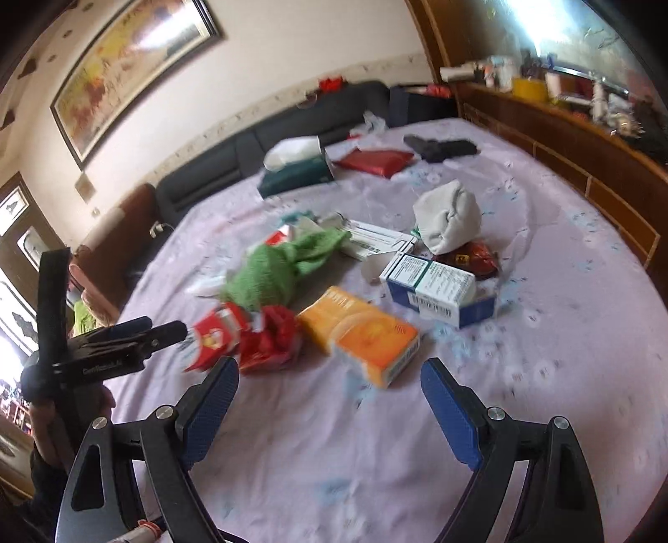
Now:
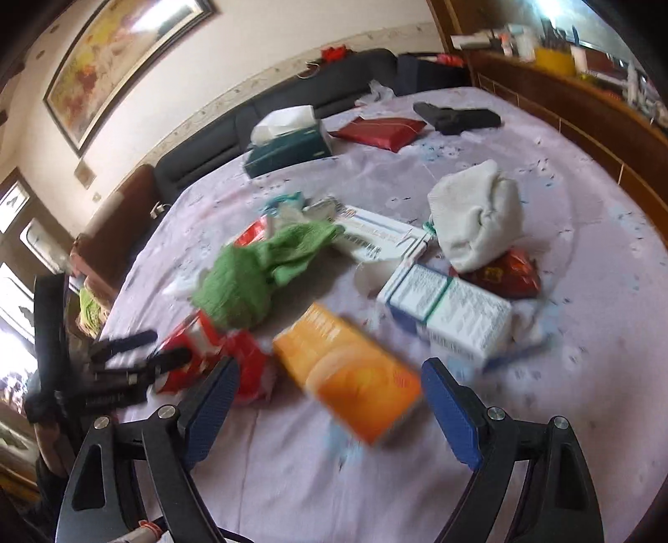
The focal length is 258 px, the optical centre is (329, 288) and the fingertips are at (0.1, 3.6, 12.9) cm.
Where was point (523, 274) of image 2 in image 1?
[484, 257]
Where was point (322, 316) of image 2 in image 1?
[338, 294]
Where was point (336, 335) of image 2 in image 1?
[350, 305]
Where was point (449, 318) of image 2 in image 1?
[430, 285]
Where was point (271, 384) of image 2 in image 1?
[299, 347]
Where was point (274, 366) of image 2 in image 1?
[301, 333]
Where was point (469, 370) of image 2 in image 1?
[450, 328]
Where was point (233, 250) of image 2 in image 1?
[266, 248]
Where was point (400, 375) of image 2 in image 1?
[400, 326]
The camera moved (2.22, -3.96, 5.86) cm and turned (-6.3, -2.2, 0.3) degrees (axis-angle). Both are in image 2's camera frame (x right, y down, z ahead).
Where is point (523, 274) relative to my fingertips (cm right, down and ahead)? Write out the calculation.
In image 1: (484, 257)
Lens distortion: too large to triangulate
Depth by eye ≈ 12.5 cm
Right of the camera ≈ 11.9 cm
Down from the camera ≈ -0.9 cm
From the fingertips = (right, down, depth) − fingertips = (11.9, -0.9, 12.5) − (0.1, 3.6, 12.9) = (11.8, -4.5, -0.4) cm
Between the fingers? no
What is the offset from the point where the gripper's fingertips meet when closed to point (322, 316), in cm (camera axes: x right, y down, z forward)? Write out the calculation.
In image 1: (338, 294)
Lens distortion: small
Corrected for the turn = (338, 294) rotated by (6.3, 2.2, -0.3) degrees = (348, 265)
Parallax in y = 265 − 316 = -51 px
Pixels from centre = 265 − 288 = -23 px
Depth = (focal length × move down − pixels from centre × move ahead) / parallax = (258 × (-3.96) − (-23) × 5.86) / (-51) = (-1021.68 − (-134.78)) / (-51) = -886.9 / (-51) = 17.4 cm
Right of the camera = (x − centre x) × depth / focal length = (322 − 329) × 17.4 / 258 = -0.5 cm
Down from the camera = (y − centre y) × depth / focal length = (316 − 288) × 17.4 / 258 = 1.9 cm
From the fingertips = (right, down, depth) − fingertips = (-0.5, 1.9, 17.4) − (0.1, 3.6, 12.9) = (-0.6, -1.7, 4.5) cm
Between the fingers? no
